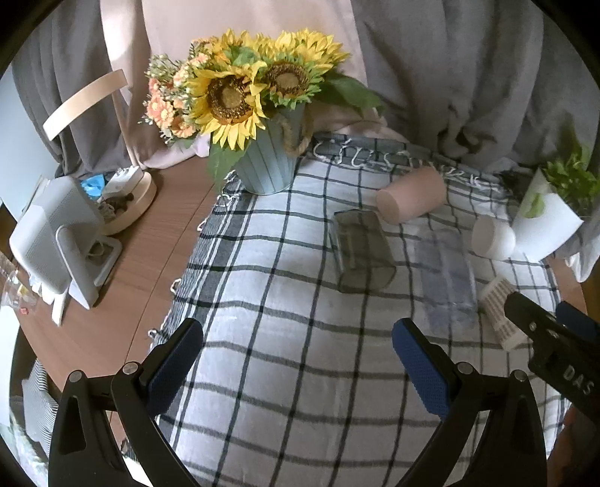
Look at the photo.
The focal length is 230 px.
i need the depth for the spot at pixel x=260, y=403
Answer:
206 millimeters
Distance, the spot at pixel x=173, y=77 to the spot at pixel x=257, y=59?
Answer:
107 millimeters
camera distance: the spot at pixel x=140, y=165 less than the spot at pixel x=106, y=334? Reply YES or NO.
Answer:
NO
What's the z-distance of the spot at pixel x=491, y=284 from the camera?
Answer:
221 millimeters
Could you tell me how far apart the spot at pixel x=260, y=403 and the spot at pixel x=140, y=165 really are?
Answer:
607 millimeters
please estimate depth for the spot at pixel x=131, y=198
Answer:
369 millimeters
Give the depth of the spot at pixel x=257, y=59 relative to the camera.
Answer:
168 millimeters
